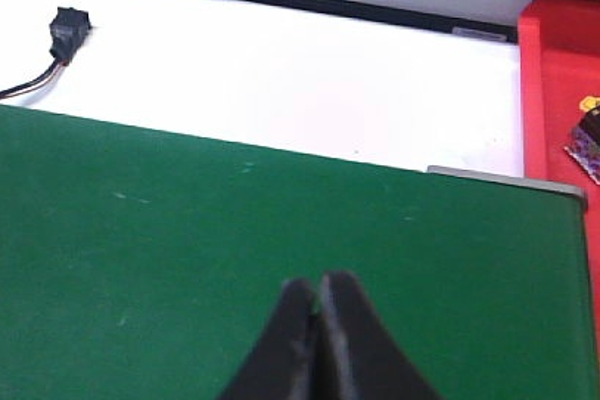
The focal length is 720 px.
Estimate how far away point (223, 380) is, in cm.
28.6
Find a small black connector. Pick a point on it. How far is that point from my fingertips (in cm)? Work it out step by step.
Where the fingertips would meet: pixel (331, 334), depth ≈ 11.7 cm
Small black connector: pixel (70, 27), depth ≈ 47.4 cm
Ahead = object depth - fingertip depth = 47.4 - 11.7 = 35.7 cm
Right of the fingertips ≈ -16.1 cm
Down from the fingertips ≈ -10.2 cm
Total distance = sqrt(ahead^2 + right^2 + down^2) = sqrt(35.7^2 + (-16.1)^2 + (-10.2)^2) = 40.5 cm
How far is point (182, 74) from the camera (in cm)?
47.4
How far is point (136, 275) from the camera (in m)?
0.310
